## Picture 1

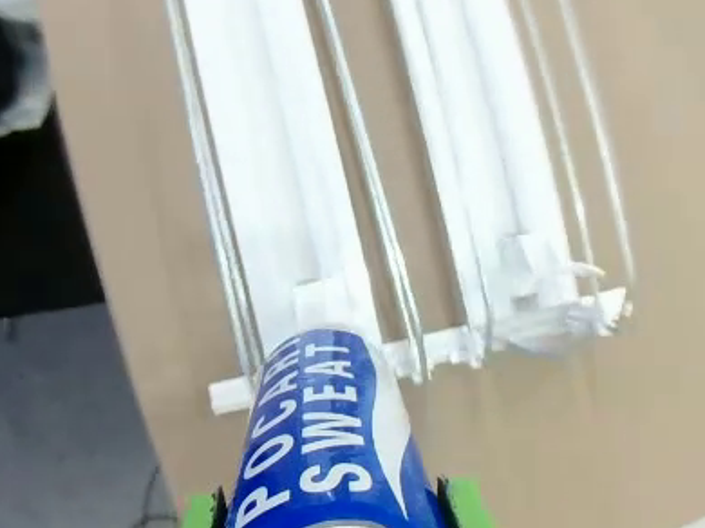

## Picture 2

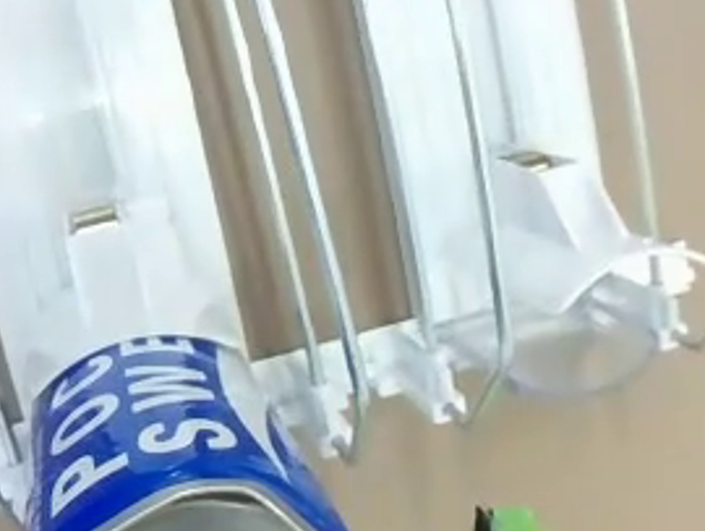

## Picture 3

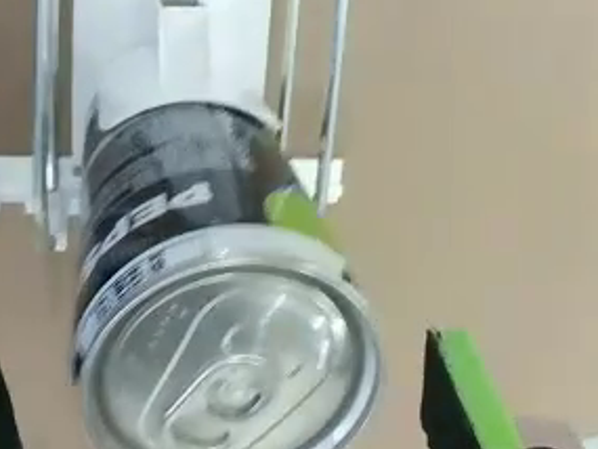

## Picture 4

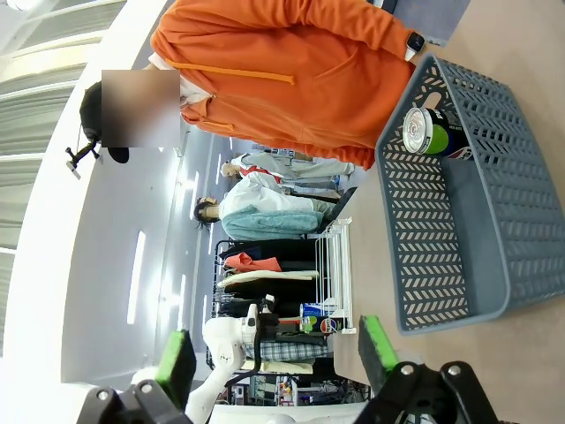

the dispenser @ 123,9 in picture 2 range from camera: 9.1 inches
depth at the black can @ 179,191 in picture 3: 5.6 inches
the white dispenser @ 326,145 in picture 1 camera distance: 14.0 inches
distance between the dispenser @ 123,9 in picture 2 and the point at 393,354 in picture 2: 4.8 inches
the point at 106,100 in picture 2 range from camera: 9.2 inches
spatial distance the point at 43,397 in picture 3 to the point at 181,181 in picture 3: 7.4 inches
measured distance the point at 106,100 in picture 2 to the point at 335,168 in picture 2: 2.6 inches
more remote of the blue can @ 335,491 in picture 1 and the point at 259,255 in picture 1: the point at 259,255 in picture 1
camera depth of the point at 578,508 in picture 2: 12.4 inches
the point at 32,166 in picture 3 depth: 9.8 inches
